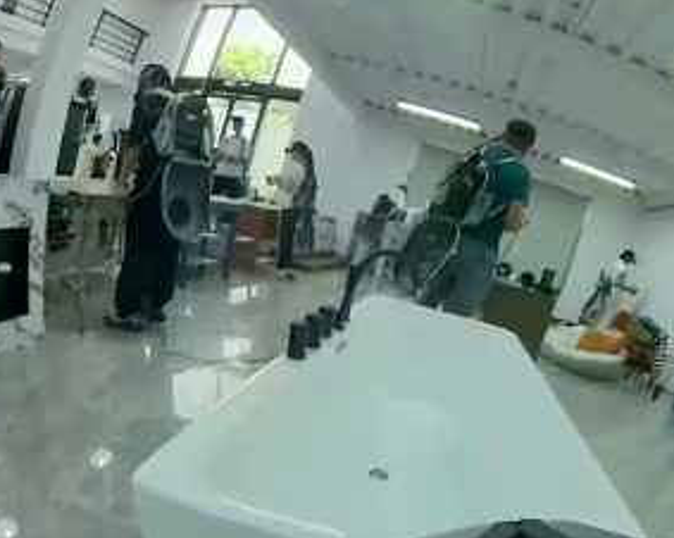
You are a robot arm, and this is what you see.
<question>Is point (577, 351) out past 2 m from the camera? (yes/no)</question>
<answer>yes</answer>
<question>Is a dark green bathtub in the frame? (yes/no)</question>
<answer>no</answer>
<question>is the bathtub @ (370, 439) further away than 0.4 m from cam
(yes/no)</question>
<answer>yes</answer>
<question>I want to know how far point (572, 89) is from the camera. Answer in m.</question>
<answer>Around 3.20 m.</answer>
